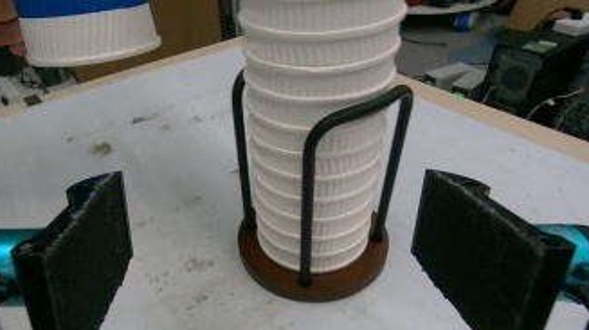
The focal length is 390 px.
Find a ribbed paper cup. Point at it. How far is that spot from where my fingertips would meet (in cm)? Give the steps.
Where the fingertips would meet: pixel (272, 238), depth ≈ 11.2 cm
Ribbed paper cup: pixel (85, 31), depth ≈ 20.1 cm
Forward = object depth - fingertip depth = 20.1 - 11.2 = 8.9 cm
Right of the fingertips ≈ -8.9 cm
Down from the fingertips ≈ -10.2 cm
Distance = √(forward² + right² + down²) = √(8.9² + (-8.9)² + (-10.2)²) = 16.2 cm
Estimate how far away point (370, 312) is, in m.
0.243
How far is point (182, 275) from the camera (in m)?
0.279
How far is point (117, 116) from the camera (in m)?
0.480
